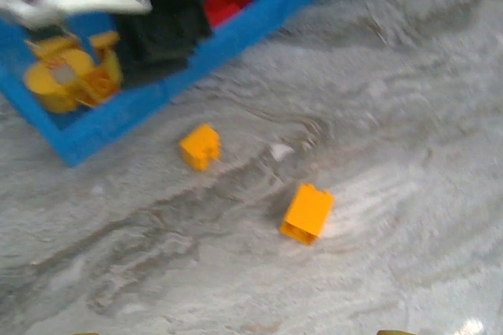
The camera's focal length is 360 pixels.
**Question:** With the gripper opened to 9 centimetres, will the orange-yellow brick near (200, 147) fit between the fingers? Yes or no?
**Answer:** yes

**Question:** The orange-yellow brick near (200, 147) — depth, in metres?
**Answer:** roughly 0.320 metres

